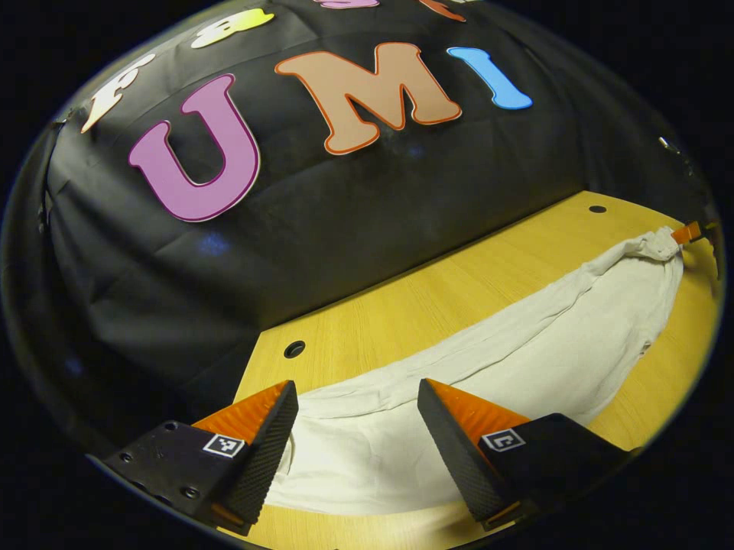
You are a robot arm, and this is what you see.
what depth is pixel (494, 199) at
Approx. 49.7 cm.

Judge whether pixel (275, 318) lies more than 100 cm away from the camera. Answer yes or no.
No.

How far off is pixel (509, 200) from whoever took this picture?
Approx. 50.8 cm.

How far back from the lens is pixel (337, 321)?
Approx. 50.2 cm.

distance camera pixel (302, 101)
Approx. 33.2 cm.

